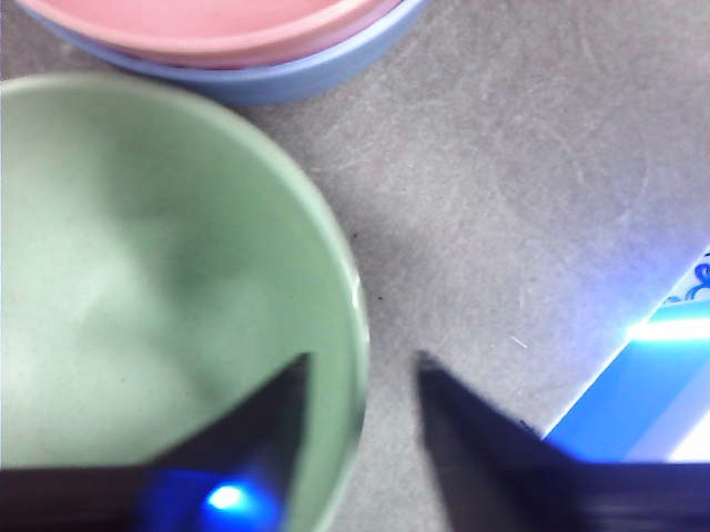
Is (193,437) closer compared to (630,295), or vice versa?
(193,437)

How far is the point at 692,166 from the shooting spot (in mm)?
214

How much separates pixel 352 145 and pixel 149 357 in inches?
4.62

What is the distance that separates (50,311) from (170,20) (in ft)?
0.38

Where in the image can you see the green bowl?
(166, 278)

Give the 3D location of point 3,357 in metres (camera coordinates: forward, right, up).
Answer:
(0.179, -0.127, -0.032)

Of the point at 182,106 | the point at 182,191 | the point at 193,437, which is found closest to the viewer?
the point at 193,437

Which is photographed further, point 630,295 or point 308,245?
point 630,295

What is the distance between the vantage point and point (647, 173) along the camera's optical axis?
0.21m

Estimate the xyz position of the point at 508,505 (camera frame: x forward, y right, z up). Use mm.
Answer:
(52, 15, -25)

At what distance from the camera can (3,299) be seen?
17.8 centimetres

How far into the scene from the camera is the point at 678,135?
215 millimetres

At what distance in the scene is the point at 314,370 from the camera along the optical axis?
0.16 m

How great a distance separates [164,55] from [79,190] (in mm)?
71

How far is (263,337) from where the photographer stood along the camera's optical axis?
189 millimetres

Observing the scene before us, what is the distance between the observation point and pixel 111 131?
151mm

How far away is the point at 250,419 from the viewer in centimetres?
9.0
